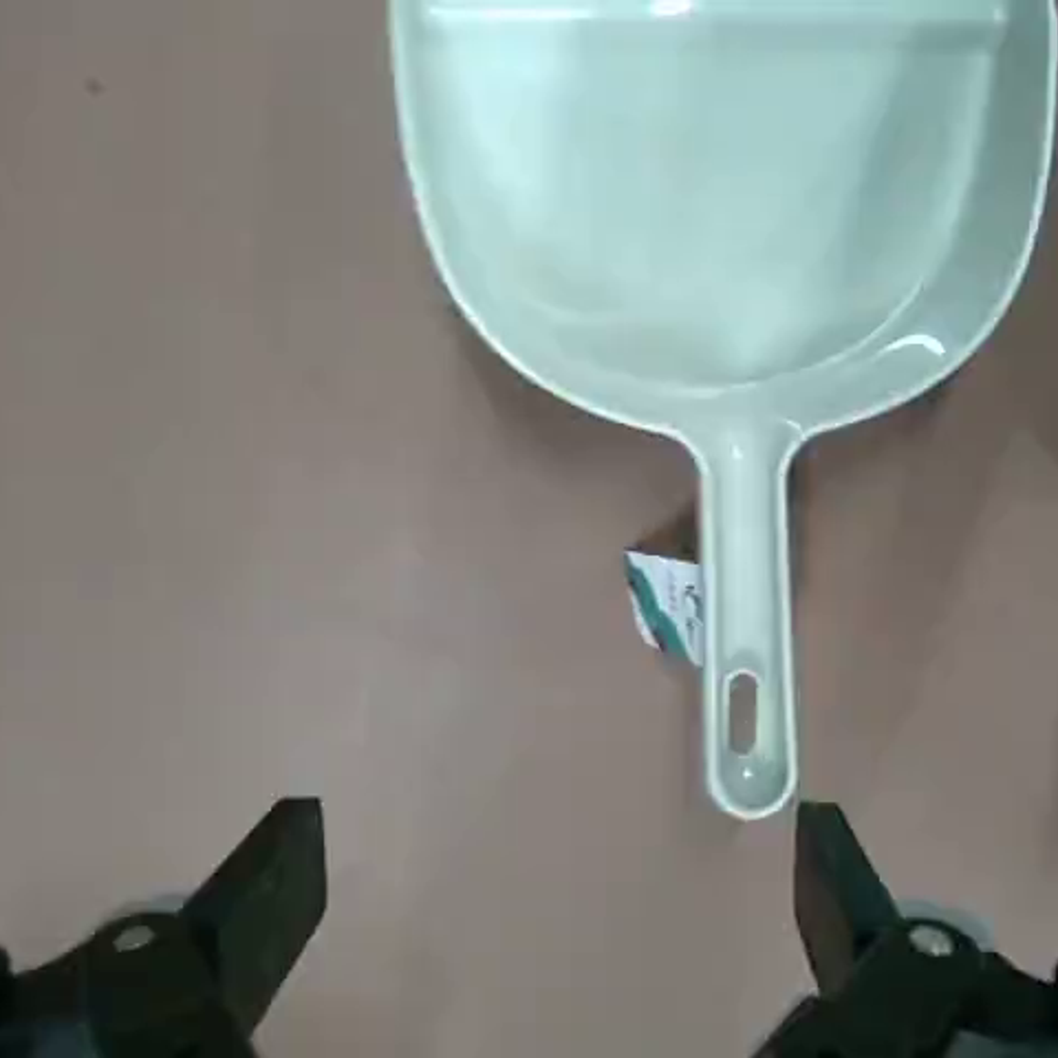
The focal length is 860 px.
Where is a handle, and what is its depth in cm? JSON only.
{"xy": [746, 461], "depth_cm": 29.5}
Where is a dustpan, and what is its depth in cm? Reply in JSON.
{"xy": [735, 221], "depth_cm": 33.3}
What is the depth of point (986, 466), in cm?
36.1
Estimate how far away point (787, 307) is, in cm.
34.0
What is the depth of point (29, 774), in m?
0.369
